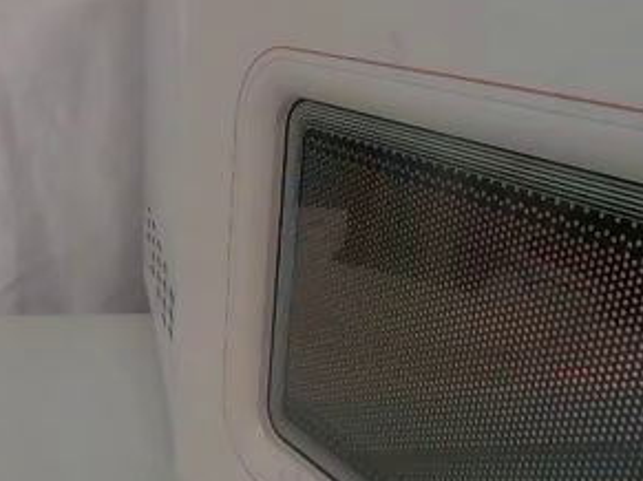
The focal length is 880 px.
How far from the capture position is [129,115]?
0.649 meters

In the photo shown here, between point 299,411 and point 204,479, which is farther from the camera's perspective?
point 204,479

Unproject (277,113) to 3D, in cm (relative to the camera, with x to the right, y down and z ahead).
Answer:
(-1.5, -4.1, 28.8)

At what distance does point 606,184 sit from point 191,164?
0.178m

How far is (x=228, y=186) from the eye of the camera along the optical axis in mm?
314

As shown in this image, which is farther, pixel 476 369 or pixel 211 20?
pixel 211 20

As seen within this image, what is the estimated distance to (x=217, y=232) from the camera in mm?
323

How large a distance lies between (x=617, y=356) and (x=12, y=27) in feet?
1.756

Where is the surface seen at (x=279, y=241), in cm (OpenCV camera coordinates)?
(-1.5, 0.1, 29.7)

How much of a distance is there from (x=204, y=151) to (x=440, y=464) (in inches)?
5.81

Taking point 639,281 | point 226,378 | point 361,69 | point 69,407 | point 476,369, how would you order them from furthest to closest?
point 69,407, point 226,378, point 361,69, point 476,369, point 639,281

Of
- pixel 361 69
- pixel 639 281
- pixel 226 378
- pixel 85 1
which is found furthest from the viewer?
pixel 85 1

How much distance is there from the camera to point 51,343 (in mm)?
564

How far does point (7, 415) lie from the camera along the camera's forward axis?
461 mm

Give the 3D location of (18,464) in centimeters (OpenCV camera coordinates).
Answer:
(-15.0, 11.1, 41.3)

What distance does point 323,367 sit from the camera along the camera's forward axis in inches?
11.12

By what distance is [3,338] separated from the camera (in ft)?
1.845

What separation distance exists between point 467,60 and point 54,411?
34.0 cm

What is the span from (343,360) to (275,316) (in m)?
0.040

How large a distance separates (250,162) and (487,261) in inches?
4.21

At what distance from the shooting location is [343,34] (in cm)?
25.6

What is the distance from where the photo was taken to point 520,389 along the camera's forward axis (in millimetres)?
216

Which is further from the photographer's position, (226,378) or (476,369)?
(226,378)
